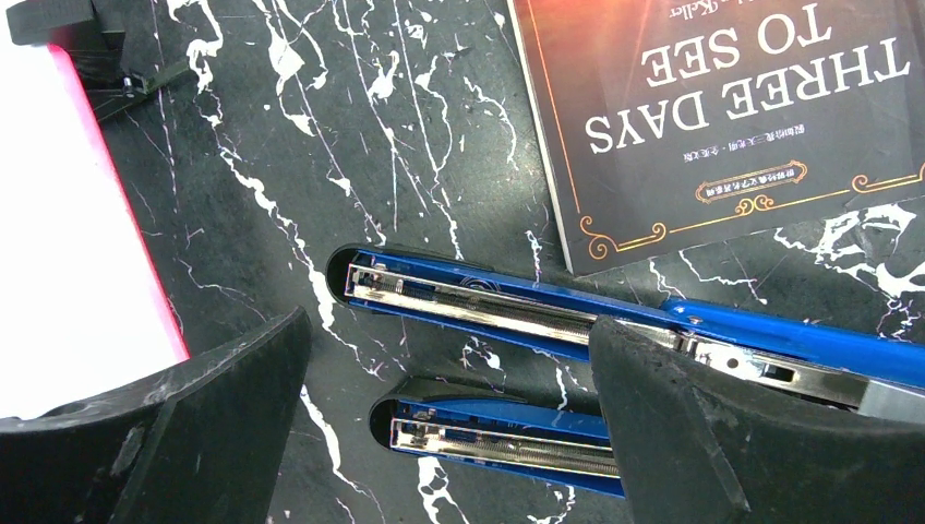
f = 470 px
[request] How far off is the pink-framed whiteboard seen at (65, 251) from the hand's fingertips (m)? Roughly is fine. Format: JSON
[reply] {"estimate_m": 0.15}
